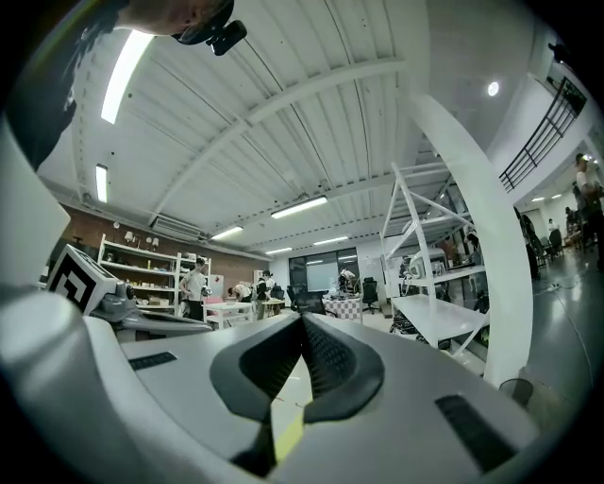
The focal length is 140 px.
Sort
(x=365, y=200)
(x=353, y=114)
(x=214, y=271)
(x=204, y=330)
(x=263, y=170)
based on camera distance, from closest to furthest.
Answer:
(x=204, y=330) → (x=353, y=114) → (x=263, y=170) → (x=365, y=200) → (x=214, y=271)

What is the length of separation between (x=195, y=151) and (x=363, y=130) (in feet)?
7.641

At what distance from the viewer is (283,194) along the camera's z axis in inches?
110.09

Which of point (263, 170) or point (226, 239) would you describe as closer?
point (263, 170)

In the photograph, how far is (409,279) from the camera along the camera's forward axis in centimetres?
116.6

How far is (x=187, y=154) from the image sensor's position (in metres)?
1.532

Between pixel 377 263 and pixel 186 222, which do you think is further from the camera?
pixel 377 263

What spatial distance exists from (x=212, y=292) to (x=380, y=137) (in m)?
5.301

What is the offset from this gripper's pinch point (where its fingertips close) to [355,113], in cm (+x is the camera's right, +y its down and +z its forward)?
(62.8, -158.6, 118.3)

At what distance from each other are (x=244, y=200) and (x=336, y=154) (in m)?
2.030

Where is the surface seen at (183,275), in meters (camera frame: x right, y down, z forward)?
(-3.248, 0.879, 3.166)

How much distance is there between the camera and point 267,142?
5.402 feet

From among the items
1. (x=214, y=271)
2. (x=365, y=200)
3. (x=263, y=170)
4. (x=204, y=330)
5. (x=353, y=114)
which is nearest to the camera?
(x=204, y=330)

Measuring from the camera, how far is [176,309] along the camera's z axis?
8.947ft

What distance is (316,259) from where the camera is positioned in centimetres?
497.8

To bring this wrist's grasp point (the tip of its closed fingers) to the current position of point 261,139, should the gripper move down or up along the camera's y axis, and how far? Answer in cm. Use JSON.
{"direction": "up", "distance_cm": 141.3}

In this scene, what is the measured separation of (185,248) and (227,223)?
67.13 inches

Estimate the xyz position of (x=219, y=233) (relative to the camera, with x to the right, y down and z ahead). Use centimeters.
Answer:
(-230.4, -28.2, 360.0)

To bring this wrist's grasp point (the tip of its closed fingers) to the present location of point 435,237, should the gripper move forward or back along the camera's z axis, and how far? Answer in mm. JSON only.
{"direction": "forward", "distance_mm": 1187}

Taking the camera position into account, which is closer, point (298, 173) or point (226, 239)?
point (298, 173)

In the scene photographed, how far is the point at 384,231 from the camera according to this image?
2.178 metres

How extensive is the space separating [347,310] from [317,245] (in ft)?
10.098

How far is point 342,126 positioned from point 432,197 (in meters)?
1.379

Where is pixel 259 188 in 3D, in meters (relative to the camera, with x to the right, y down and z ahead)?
(-0.836, -1.042, 2.552)

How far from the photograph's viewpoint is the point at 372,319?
127.57 inches

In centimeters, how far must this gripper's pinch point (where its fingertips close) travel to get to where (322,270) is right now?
489.4

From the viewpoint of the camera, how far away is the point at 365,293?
4206mm
